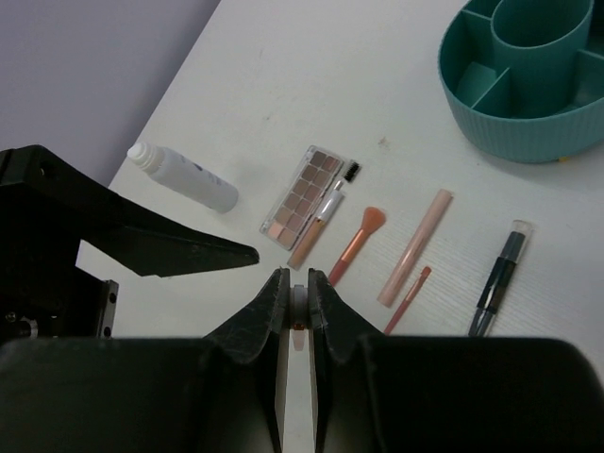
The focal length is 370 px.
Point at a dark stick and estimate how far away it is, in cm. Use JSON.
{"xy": [500, 263], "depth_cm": 32.4}
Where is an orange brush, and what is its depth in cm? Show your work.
Position in the image: (357, 246)
Edges: (339, 279), (379, 209)
Size in the image = √((379 - 339)² + (279 - 209)²) = 81 px
Actual size ≈ 8.9 cm
Depth = focal length · actual size / size in the image = 370 · 8.9 / 81 = 40.7 cm
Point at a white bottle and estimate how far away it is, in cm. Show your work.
Position in the image: (183, 177)
Edges: (129, 148), (236, 202)
Size in the image = √((236 - 129)² + (202 - 148)²) = 120 px
Actual size ≈ 15.9 cm
Depth = focal length · actual size / size in the image = 370 · 15.9 / 120 = 49.0 cm
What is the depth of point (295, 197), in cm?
47.1
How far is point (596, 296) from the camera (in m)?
0.292
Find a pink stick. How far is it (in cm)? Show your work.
Position in the image: (415, 247)
Edges: (383, 304), (448, 191)
Size in the image = √((448 - 383)² + (304 - 191)²) = 130 px
Actual size ≈ 13.1 cm
Depth = focal length · actual size / size in the image = 370 · 13.1 / 130 = 37.3 cm
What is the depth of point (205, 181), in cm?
47.9
